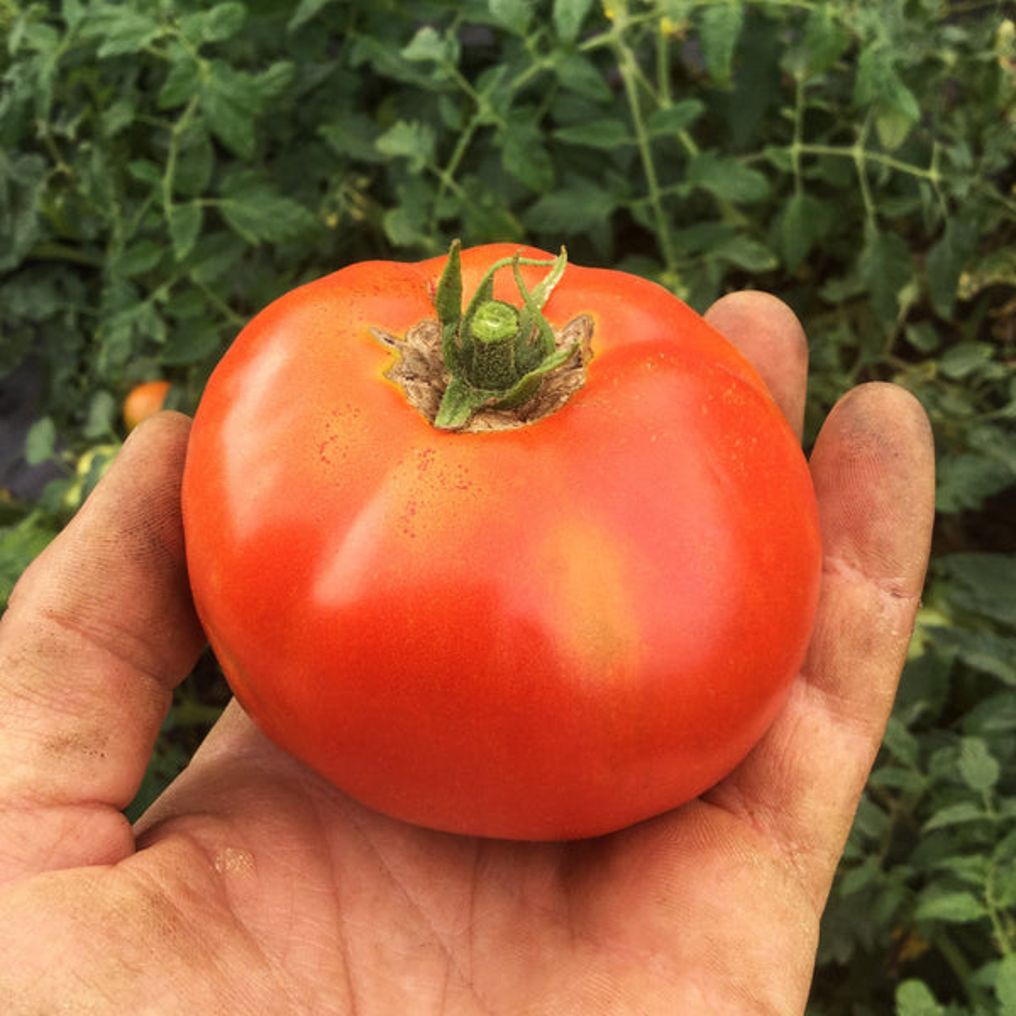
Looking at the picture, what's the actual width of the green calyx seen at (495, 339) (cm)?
2.6 centimetres.

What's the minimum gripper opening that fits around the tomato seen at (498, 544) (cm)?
9.4 centimetres.

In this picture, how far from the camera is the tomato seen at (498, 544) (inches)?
9.7 inches.

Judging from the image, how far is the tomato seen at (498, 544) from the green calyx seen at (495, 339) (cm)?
3.0 centimetres.

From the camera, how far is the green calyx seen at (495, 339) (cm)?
25.4 centimetres.

